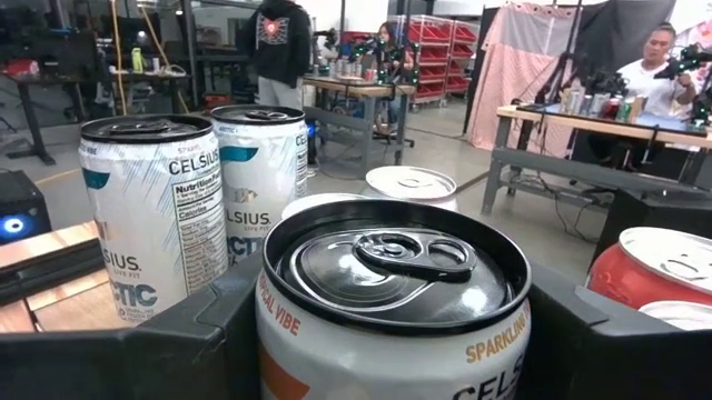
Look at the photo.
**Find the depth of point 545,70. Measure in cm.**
Roughly 358.0 cm

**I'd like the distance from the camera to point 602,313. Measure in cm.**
Roughly 6.3 cm

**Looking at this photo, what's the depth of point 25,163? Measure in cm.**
Roughly 300.4 cm

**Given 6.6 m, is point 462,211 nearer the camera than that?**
Yes

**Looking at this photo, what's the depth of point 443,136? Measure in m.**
Roughly 4.668 m

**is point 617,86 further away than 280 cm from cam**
No

